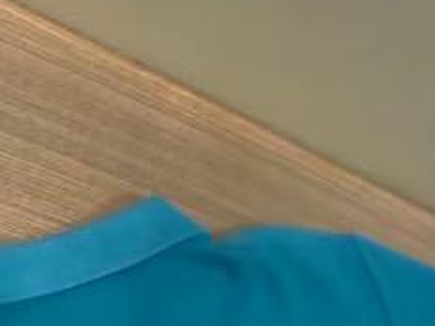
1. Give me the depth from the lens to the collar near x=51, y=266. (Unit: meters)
It's roughly 0.344 m from the lens.
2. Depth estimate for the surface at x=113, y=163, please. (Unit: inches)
Roughly 15.9 in from the viewpoint.
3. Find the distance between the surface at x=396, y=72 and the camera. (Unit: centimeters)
Looks like 43.8 cm.
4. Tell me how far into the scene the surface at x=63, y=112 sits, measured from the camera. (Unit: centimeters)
Its depth is about 40.1 cm.
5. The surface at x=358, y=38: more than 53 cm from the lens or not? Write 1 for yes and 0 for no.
0
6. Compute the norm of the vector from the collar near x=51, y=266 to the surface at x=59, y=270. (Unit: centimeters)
My estimate is 0.5 cm.
